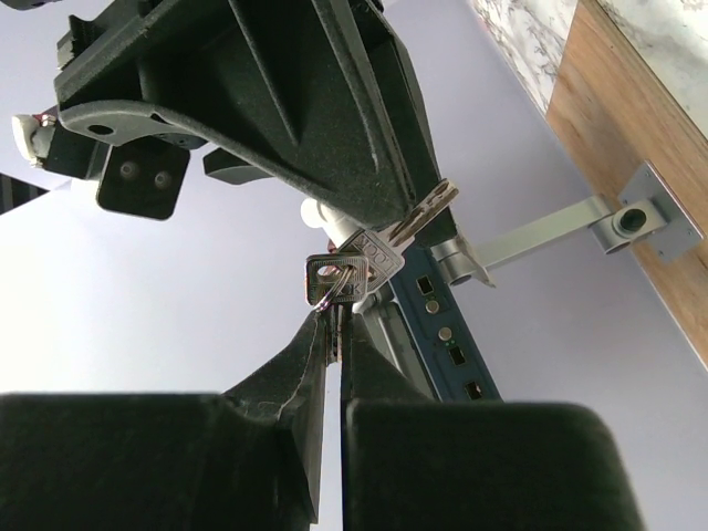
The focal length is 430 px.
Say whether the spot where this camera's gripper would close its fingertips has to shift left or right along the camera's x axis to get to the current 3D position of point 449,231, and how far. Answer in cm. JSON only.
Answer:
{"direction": "right", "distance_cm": 3.9}

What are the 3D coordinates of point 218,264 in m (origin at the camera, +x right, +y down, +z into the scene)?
(-0.249, -0.010, 0.779)

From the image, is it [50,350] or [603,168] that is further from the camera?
[50,350]

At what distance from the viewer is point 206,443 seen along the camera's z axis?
3.3cm

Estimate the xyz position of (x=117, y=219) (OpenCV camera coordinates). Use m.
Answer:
(-0.473, -0.101, 0.851)

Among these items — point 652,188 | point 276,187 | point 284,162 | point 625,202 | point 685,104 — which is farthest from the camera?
point 276,187

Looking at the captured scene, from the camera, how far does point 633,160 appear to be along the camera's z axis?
486 mm

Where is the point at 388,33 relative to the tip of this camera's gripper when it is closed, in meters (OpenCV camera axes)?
(0.018, -0.103, 0.004)

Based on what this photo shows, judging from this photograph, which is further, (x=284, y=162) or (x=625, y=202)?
(x=625, y=202)

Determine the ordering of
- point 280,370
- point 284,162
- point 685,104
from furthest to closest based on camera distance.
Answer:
point 685,104, point 284,162, point 280,370

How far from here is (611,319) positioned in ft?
2.000

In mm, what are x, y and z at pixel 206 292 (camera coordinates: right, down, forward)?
(-269, 39, 772)

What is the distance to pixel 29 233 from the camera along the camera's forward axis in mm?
898

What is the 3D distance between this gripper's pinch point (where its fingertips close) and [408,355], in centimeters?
27.4

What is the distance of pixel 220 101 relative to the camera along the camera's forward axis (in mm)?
126

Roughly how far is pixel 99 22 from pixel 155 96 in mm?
41

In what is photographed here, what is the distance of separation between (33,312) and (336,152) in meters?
0.981

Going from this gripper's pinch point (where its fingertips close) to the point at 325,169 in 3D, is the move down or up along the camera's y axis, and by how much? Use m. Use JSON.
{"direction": "up", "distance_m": 0.044}

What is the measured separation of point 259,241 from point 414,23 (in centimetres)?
50.1

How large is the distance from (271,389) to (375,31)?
12.7 cm

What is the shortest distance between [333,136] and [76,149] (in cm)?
14.4

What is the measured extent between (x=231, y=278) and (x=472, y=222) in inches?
16.65

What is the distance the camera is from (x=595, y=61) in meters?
0.470

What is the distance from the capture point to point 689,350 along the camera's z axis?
576 millimetres

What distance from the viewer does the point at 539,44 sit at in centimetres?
59.9

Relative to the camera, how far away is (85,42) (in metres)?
0.140

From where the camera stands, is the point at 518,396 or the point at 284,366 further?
the point at 518,396
